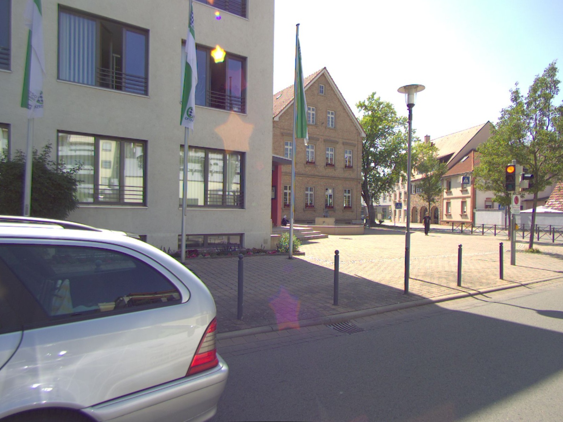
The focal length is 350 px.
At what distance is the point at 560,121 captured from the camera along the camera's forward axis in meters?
13.8

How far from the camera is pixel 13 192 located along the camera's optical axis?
729 cm

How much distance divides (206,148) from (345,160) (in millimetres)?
27075

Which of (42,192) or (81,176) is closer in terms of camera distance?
(42,192)

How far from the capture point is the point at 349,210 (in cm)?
3753

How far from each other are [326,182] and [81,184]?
27926mm

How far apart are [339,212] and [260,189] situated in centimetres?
2505

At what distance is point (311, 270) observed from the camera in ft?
27.9

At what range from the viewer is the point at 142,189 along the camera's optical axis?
10.6 m

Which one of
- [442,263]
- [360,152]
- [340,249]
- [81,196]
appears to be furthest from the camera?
[360,152]

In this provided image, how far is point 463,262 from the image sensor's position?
1090 centimetres

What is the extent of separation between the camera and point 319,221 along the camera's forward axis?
87.1 ft

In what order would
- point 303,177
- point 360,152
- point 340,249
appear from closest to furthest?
point 340,249 → point 303,177 → point 360,152

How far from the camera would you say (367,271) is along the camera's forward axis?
351 inches

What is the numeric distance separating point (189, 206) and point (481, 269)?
28.9ft

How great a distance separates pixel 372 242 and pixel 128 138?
11229 millimetres

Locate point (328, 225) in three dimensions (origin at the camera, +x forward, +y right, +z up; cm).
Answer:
(2451, 330, -102)

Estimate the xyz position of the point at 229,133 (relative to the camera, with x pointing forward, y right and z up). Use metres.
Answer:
(11.94, -1.80, 2.58)

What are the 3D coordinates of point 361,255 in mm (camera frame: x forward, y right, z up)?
(11712, 2687, -1435)

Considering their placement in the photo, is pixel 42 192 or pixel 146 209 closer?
pixel 42 192

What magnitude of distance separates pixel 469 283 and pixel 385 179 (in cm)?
3822

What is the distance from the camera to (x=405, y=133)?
8.64 m

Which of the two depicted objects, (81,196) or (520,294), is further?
(81,196)
